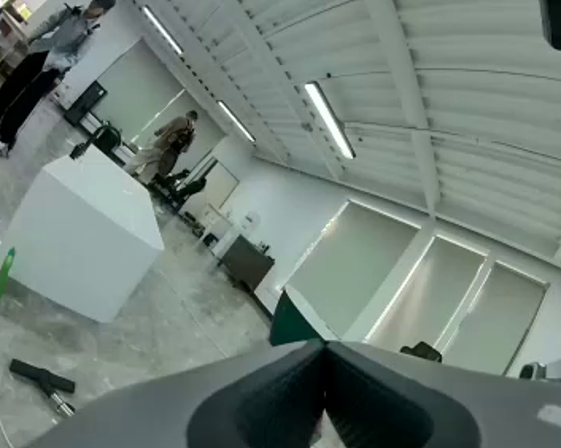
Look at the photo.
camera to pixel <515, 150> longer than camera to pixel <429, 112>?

no

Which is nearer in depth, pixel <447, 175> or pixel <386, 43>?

pixel <386, 43>

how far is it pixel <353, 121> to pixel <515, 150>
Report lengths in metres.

roughly 1.94 m

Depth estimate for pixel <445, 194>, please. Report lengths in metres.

roughly 2.64 m

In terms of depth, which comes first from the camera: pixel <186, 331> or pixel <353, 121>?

pixel <186, 331>

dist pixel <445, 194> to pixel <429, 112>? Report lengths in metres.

roughly 1.26 m

